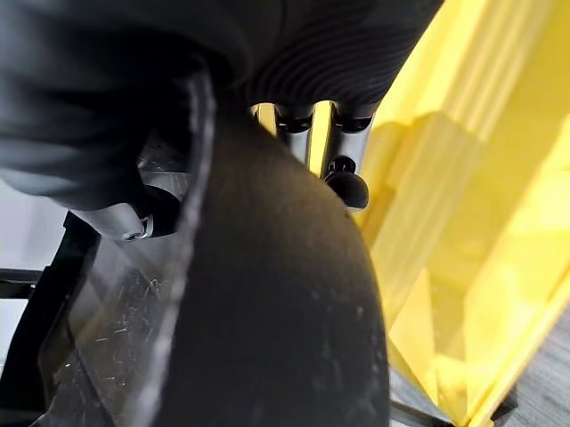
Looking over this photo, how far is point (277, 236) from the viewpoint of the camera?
0.192 ft

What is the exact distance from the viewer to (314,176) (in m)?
0.078

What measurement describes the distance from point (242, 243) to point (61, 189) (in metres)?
0.052

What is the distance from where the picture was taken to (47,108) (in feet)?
0.162

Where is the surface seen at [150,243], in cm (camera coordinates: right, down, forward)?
(-5.3, 0.7, 12.3)

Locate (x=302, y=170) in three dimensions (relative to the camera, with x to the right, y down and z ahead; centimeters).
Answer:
(0.8, -1.5, 7.3)

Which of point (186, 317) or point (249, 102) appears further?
point (249, 102)

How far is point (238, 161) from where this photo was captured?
0.193 ft

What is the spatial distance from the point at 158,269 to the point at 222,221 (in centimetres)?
9.1

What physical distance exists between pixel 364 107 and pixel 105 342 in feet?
0.486

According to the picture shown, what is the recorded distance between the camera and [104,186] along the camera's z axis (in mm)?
73

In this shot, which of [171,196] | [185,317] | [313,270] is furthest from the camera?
[171,196]

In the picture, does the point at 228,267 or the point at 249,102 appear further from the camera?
the point at 249,102

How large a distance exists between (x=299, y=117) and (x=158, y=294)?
9.8cm

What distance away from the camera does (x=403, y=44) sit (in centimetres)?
7.1

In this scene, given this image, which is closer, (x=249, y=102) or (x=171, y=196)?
(x=249, y=102)

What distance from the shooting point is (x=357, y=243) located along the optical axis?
77mm

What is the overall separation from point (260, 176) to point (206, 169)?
1.2 centimetres

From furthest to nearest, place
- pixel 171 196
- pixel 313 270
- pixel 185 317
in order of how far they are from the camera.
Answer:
1. pixel 171 196
2. pixel 313 270
3. pixel 185 317

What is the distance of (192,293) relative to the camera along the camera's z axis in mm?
44

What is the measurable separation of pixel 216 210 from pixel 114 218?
0.176 feet

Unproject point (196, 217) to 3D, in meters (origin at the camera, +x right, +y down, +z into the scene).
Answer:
(-0.013, -0.002, 0.050)

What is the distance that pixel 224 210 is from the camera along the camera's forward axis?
0.169 feet
